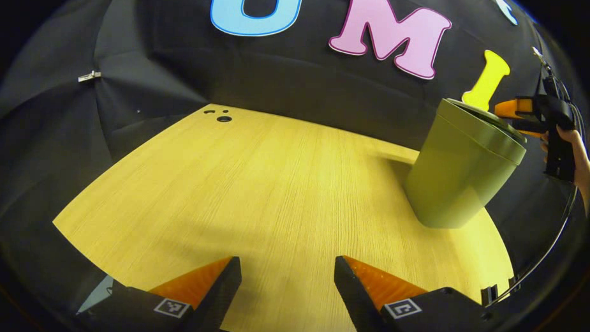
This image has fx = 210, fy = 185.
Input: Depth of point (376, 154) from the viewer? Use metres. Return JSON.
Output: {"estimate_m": 0.683}
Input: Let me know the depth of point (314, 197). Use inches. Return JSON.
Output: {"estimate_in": 17.3}
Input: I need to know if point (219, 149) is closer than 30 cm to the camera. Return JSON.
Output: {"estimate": false}
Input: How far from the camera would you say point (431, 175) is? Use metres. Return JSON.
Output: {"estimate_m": 0.406}
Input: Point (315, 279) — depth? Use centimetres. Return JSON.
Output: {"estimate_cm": 27.5}
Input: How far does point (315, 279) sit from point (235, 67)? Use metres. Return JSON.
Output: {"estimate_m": 0.717}
